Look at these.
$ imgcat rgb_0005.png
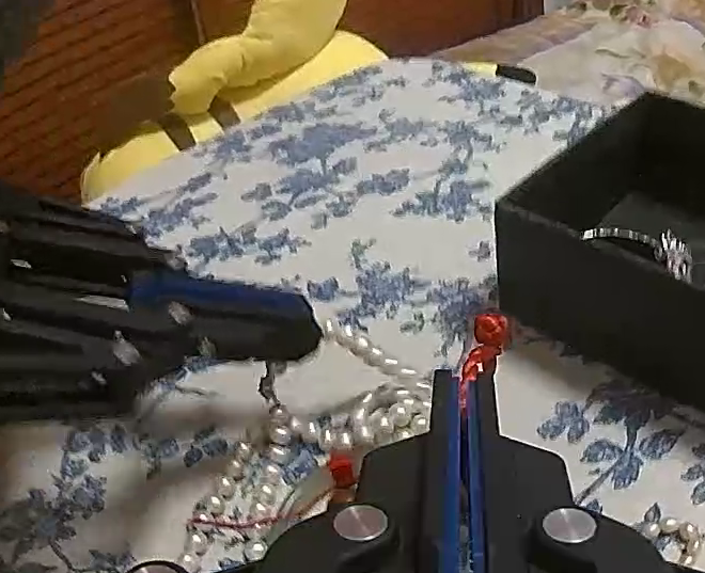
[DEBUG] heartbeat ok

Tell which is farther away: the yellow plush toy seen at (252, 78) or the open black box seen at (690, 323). the yellow plush toy
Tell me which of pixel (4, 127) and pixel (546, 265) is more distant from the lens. pixel (4, 127)
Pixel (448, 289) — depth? ~293 mm
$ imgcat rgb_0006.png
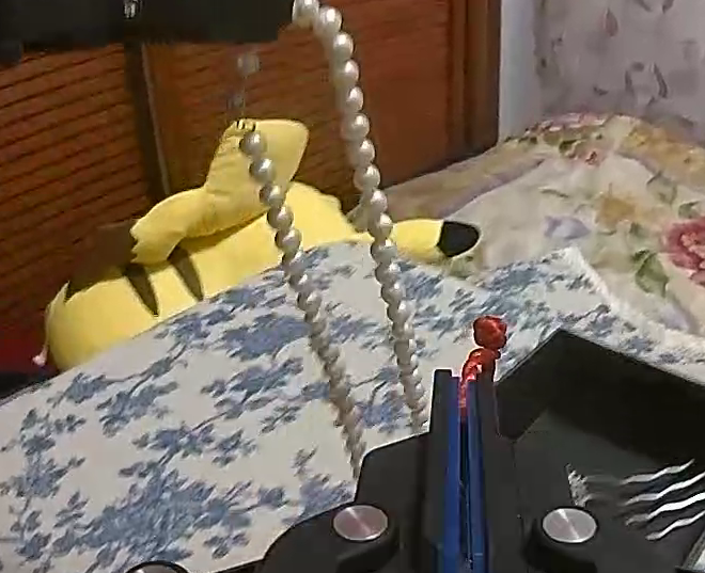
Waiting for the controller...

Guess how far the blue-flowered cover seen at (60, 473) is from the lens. ~369 mm
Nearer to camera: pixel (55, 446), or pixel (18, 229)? pixel (55, 446)
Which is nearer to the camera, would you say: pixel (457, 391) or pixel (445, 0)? pixel (457, 391)
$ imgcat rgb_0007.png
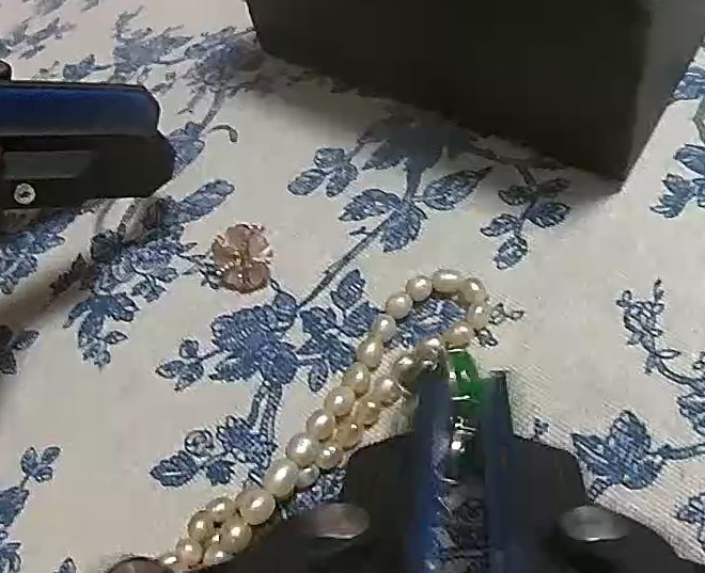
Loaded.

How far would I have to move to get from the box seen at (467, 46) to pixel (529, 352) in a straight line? ~75 mm
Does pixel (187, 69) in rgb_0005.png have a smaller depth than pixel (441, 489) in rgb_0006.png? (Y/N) N
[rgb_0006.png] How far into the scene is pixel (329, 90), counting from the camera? ~1135 mm
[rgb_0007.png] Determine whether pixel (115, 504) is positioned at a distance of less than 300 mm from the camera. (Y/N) Y
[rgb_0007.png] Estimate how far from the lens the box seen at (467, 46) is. ~152 mm
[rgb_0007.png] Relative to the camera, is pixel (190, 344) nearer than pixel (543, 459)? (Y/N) N
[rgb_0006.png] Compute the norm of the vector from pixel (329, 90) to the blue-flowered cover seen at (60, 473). ~906 mm
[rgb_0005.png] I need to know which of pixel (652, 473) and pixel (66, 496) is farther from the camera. pixel (66, 496)
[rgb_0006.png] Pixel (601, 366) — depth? ~344 mm
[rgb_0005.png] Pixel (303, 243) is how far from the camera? ~339 mm
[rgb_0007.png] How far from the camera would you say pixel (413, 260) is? ~155 mm
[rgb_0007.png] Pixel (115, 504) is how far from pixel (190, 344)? ~42 mm
